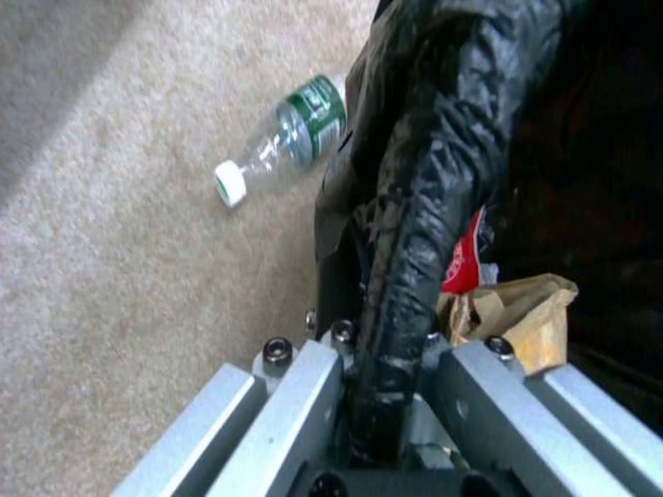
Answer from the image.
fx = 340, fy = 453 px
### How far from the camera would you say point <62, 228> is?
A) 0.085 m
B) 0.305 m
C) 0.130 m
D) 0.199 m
B

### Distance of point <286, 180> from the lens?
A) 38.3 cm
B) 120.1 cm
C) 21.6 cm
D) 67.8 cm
A

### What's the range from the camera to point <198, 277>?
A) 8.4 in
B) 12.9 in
B

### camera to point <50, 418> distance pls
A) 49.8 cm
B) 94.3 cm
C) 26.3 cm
C

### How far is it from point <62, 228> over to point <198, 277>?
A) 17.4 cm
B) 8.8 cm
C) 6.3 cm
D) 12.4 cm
D

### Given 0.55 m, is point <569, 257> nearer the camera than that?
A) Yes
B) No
A

